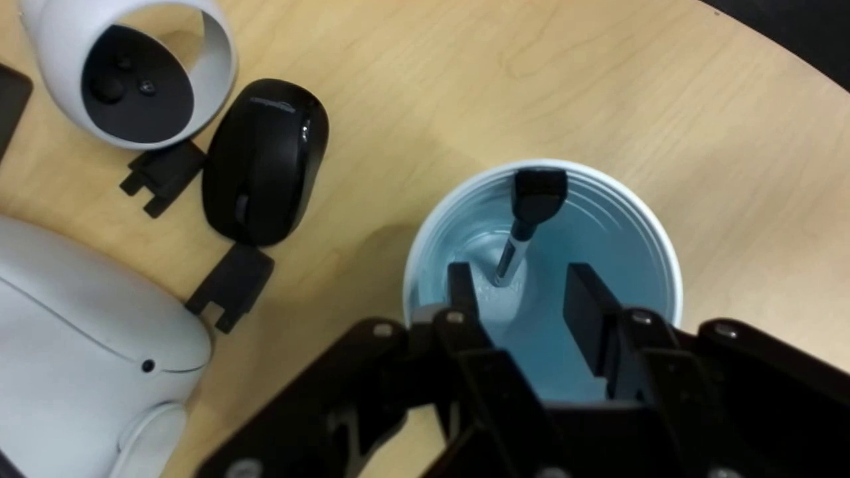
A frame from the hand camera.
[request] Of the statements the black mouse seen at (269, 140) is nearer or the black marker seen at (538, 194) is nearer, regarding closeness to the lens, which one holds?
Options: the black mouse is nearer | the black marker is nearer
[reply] the black marker is nearer
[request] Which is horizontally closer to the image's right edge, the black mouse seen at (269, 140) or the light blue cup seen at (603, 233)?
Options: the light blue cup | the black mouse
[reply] the light blue cup
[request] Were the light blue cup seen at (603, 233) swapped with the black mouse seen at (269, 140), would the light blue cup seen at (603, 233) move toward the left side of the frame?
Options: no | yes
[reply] yes
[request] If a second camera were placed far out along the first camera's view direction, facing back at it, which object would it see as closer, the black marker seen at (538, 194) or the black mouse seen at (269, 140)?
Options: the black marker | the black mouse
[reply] the black mouse
